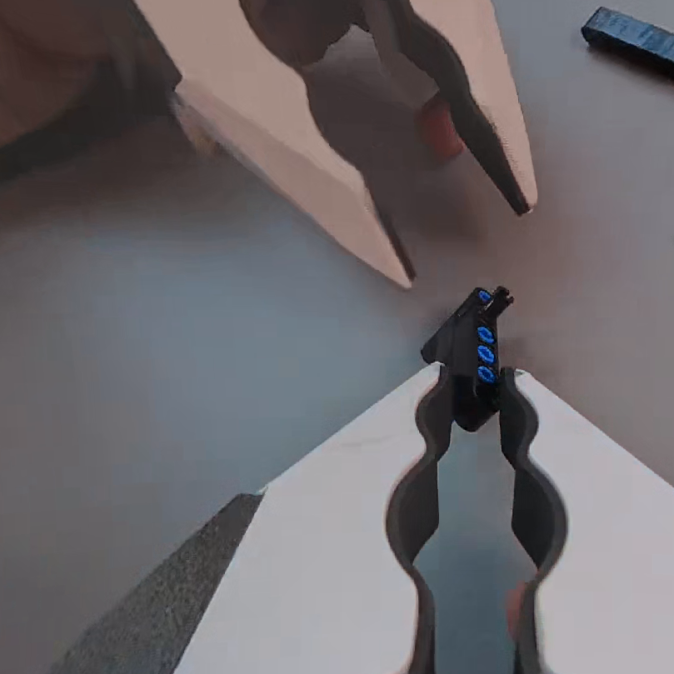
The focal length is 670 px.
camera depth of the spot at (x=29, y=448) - 27 centimeters
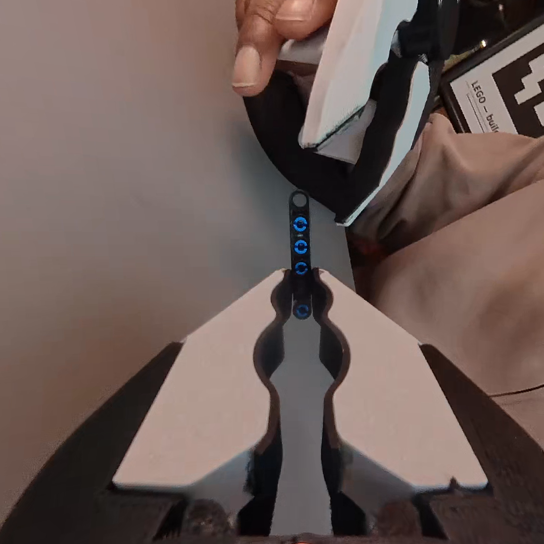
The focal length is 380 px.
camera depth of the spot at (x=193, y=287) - 17 centimeters
